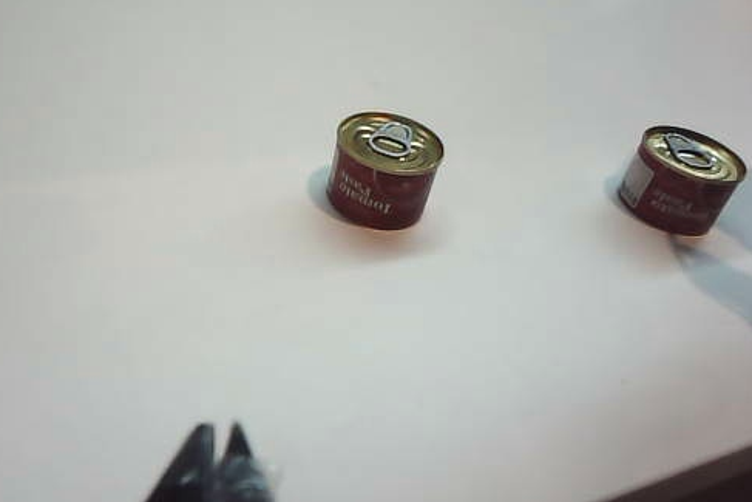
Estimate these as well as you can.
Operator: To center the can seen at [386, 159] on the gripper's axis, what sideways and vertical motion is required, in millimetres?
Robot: 54 to the right, 79 down
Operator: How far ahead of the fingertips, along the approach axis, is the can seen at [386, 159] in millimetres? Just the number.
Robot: 232
